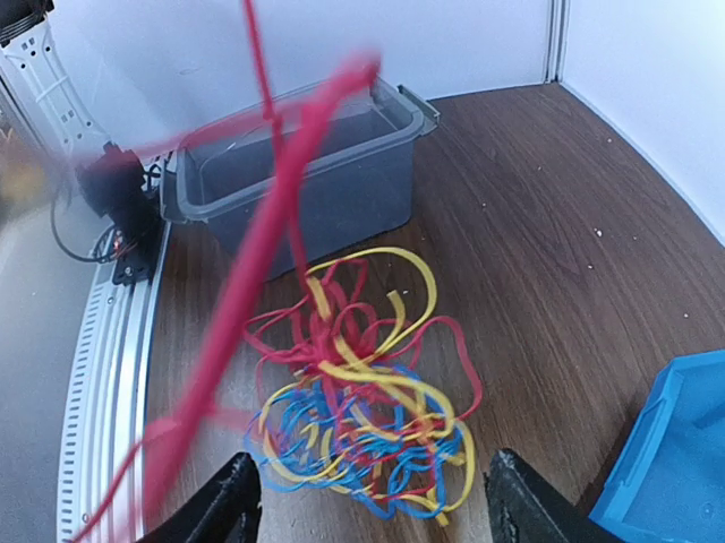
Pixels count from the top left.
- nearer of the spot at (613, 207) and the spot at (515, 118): The spot at (613, 207)
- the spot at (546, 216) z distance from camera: 411 millimetres
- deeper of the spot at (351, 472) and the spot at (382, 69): The spot at (382, 69)
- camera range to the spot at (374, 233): 422 millimetres
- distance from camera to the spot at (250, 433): 307 millimetres
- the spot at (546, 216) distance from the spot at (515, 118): 223 millimetres
